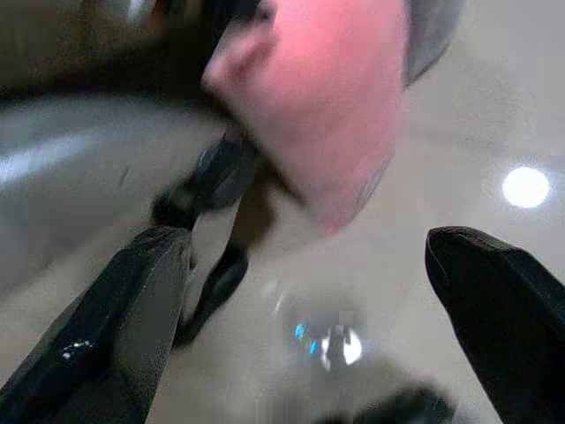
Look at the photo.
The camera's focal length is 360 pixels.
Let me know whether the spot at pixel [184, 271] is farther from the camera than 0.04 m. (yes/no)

Yes.

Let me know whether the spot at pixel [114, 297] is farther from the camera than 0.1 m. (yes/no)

No.

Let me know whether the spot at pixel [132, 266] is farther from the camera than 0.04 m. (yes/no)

Yes.

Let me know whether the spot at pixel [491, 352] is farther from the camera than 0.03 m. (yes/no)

Yes.

